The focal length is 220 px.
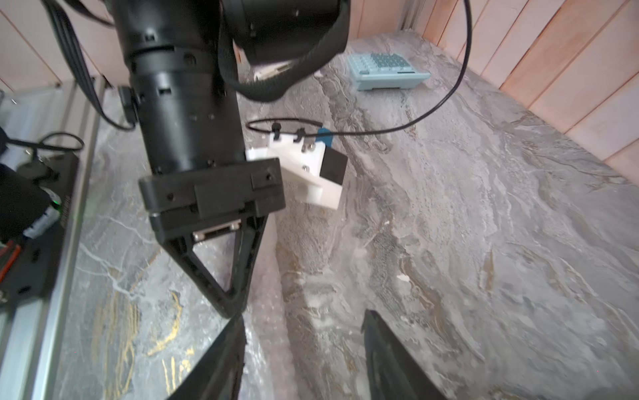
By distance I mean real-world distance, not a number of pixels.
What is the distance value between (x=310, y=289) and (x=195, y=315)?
11.5 cm

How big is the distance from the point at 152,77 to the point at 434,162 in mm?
341

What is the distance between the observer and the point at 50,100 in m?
0.400

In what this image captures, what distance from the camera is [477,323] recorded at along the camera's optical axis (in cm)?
21.6

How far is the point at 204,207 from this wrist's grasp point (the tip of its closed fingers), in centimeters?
7.0

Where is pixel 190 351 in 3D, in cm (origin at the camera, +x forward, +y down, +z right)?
(20.4, 13.1, -10.6)

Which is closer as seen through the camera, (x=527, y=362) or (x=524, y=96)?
(x=527, y=362)

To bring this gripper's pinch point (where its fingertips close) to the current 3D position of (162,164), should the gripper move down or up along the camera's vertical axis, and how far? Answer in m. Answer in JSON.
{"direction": "up", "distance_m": 0.067}

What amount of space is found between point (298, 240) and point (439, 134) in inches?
11.15

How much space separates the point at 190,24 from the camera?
10.8 cm

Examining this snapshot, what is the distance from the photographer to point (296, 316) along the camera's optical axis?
219 mm

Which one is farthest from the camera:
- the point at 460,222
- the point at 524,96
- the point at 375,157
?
the point at 524,96

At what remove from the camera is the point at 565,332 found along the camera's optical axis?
21.3cm

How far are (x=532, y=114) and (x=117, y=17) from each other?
0.560 metres

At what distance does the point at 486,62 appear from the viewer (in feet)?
1.514

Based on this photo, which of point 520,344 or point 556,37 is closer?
point 520,344

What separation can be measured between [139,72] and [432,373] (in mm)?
291

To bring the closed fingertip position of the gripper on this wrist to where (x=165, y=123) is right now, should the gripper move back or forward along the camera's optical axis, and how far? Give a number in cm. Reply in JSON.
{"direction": "forward", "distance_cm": 1.9}

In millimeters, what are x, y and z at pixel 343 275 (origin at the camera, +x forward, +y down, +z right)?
(240, 79, 39)

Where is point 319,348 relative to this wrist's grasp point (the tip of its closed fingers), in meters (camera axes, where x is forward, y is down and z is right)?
(0.110, 0.079, 0.011)

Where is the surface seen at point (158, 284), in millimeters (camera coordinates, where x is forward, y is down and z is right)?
(234, 85, -155)

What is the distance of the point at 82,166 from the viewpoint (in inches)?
12.51

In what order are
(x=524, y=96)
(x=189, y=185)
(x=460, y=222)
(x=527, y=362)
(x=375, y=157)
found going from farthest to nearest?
(x=524, y=96), (x=375, y=157), (x=460, y=222), (x=527, y=362), (x=189, y=185)

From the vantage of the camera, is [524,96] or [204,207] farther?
[524,96]

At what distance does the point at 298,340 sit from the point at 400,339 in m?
0.096

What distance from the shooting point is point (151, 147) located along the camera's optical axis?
0.119 metres

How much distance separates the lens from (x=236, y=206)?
119 mm
